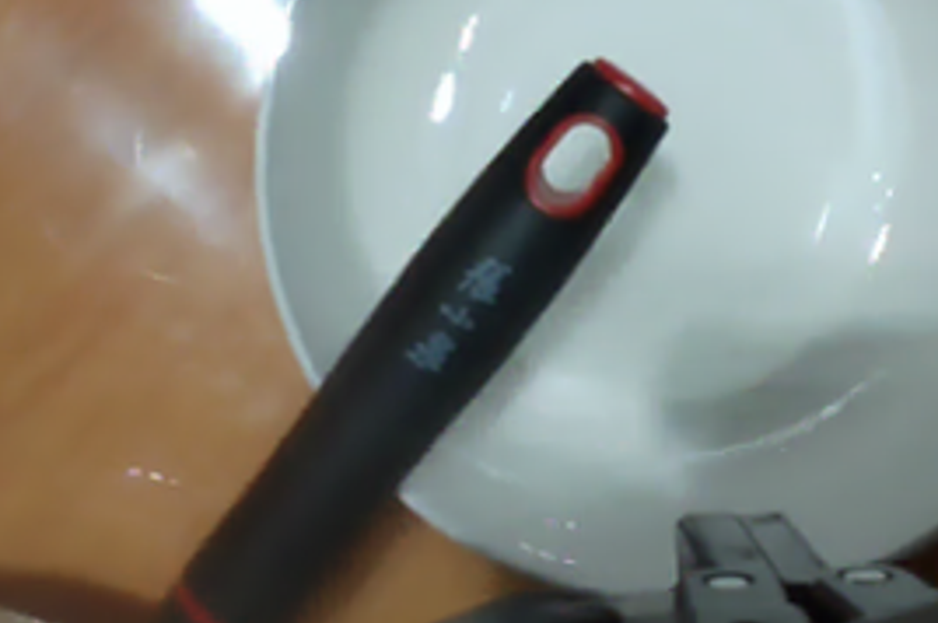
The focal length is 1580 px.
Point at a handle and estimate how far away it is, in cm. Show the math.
Position in the image: (470, 292)
Endpoints: (299, 423), (389, 495)
Span in the image = sqrt((389 - 299)^2 + (495 - 423)^2) = 115 px
True span ≈ 2.2 cm
Distance = focal length * true span / span in the image = 1580 * 2.2 / 115 = 30.2 cm
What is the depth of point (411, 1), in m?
0.372
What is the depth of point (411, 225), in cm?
38.8
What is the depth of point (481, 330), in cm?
28.6
